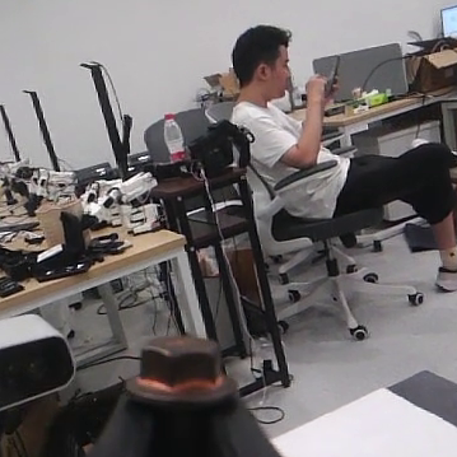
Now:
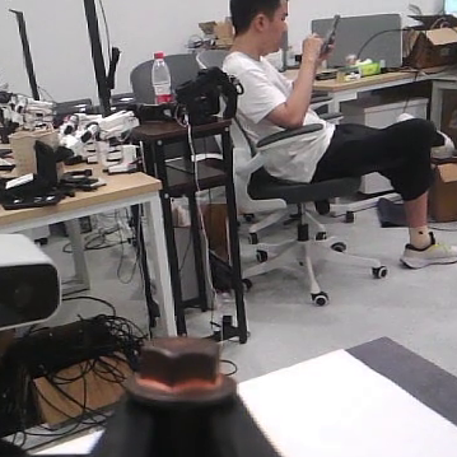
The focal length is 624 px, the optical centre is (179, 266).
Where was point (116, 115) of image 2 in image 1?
[135, 178]
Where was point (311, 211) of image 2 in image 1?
[338, 246]
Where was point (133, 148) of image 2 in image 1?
[154, 207]
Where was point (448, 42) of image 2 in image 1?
[451, 63]
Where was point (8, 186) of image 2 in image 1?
[39, 259]
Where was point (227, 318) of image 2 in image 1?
[267, 363]
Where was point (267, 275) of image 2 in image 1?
[302, 314]
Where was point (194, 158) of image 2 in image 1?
[214, 208]
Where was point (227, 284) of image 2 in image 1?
[263, 328]
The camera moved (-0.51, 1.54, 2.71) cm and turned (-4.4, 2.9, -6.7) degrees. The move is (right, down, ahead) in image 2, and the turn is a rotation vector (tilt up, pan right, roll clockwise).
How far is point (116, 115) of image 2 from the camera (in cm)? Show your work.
Same point in image 1: (135, 178)
Lens distortion: small
Corrected for the turn = (135, 178) rotated by (4.4, -2.9, 6.7) degrees = (116, 122)
Parallax in y = 122 - 115 = 7 px, too small to triangulate
Depth by eye ≈ 198.1 cm
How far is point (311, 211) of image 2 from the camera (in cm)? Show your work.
Same point in image 1: (338, 246)
Lens distortion: small
Corrected for the turn = (338, 246) rotated by (4.4, -2.9, 6.7) degrees = (309, 215)
Parallax in y = 215 - 211 = 4 px, too small to triangulate
Depth by eye ≈ 289.9 cm
